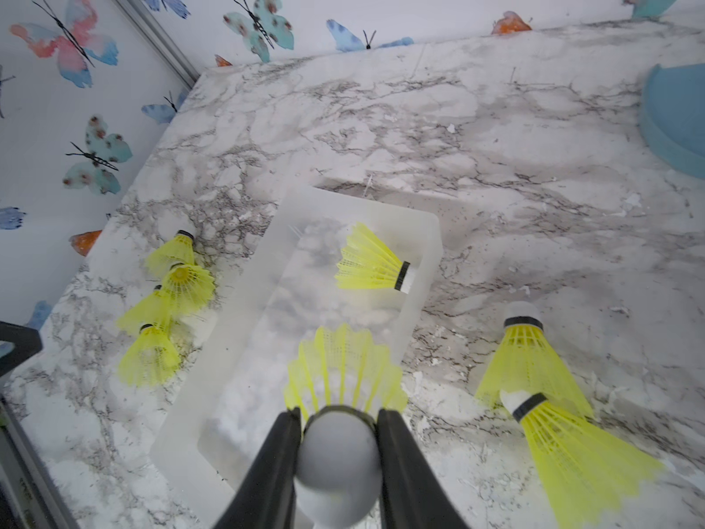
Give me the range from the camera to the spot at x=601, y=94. 0.308 m
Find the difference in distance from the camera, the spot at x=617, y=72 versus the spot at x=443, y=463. 0.077 m
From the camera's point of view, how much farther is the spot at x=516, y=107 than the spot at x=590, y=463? 0.151 m
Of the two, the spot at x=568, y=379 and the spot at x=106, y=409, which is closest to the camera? the spot at x=568, y=379
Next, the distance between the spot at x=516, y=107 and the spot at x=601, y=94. 0.071 m
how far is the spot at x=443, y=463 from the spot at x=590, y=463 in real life 0.092 m
